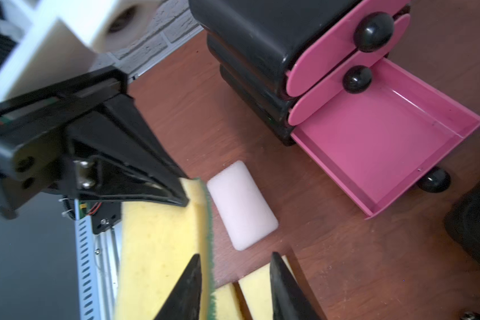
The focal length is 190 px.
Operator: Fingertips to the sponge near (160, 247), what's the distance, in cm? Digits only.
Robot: 6.6
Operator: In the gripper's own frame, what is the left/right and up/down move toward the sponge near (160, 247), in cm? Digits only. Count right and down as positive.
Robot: (-5.4, 2.4)
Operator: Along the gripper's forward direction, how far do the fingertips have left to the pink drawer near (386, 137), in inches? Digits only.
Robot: 7.8
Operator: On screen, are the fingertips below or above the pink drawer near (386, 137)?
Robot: below
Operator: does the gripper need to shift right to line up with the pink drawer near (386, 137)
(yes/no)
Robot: yes
